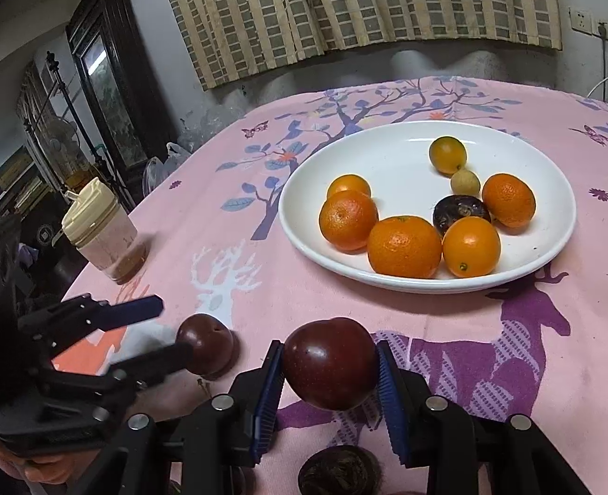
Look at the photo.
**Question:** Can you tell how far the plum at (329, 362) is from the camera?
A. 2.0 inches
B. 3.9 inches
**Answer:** B

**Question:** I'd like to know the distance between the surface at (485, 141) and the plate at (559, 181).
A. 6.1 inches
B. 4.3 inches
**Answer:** B

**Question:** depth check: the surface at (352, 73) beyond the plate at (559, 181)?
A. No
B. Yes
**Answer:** B

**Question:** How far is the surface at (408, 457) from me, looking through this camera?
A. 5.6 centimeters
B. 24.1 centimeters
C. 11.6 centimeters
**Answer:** A

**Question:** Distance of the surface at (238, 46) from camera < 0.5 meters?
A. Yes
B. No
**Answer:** B

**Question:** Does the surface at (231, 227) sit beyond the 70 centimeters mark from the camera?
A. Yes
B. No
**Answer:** B

